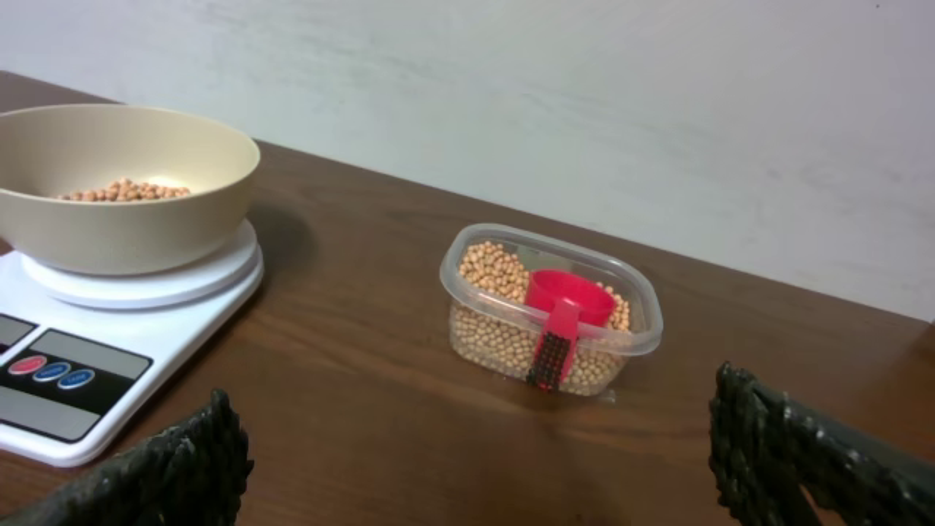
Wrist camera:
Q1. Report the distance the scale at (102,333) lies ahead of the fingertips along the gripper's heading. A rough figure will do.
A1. Still 0.16 meters.

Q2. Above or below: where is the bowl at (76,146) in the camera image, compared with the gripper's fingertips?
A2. The bowl at (76,146) appears above the gripper's fingertips in the camera image.

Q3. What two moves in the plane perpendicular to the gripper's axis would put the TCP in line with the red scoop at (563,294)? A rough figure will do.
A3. Shift 0.07 meters right and 0.09 meters down.

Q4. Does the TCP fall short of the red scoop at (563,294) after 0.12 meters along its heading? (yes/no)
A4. Yes

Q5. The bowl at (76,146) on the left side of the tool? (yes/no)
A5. Yes

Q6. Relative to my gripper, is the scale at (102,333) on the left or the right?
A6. Left, judging by the image.

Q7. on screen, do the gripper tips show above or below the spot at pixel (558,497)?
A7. In the image, the gripper tips are above the spot at pixel (558,497).

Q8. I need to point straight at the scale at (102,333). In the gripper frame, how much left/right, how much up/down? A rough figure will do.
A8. Go 0.21 meters left and 0.08 meters down.

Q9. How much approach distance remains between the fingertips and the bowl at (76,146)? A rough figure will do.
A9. Around 0.28 meters forward.

